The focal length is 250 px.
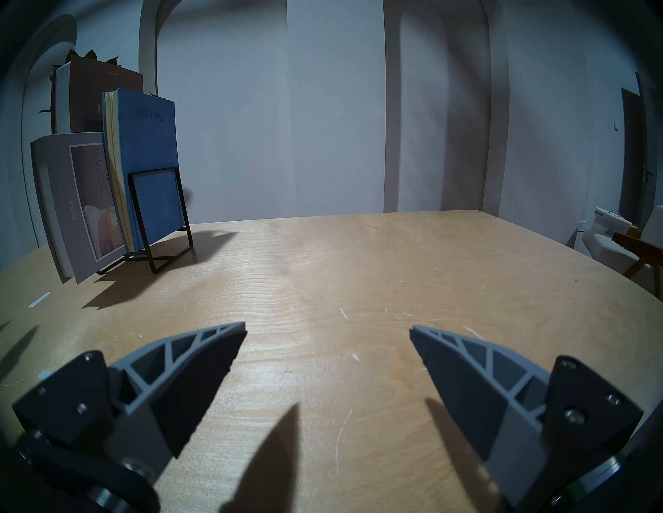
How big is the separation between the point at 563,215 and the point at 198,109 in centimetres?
255.4

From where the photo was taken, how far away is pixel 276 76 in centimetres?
130.8

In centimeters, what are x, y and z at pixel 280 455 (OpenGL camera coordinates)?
(-2.6, -10.7, -12.3)

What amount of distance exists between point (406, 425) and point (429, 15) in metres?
2.012

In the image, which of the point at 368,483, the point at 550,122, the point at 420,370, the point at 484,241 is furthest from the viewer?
the point at 550,122

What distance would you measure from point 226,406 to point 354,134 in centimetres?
138.7

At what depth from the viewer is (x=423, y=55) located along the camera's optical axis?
1.339 metres

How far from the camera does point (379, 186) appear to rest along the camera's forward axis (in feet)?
4.642

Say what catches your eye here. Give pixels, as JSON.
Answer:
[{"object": "black wire rack", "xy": [158, 218]}]

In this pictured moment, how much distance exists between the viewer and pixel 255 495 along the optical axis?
102 mm

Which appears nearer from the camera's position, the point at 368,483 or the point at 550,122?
the point at 368,483

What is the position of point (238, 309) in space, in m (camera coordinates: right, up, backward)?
(-0.091, -0.054, -0.253)

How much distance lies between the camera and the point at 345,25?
1097 mm

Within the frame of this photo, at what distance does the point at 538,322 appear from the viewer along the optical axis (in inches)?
8.26

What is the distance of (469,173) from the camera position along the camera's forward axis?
161.9cm

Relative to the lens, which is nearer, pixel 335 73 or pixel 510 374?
pixel 510 374

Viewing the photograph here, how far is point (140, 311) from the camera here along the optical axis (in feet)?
0.827

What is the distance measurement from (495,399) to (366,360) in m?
0.132
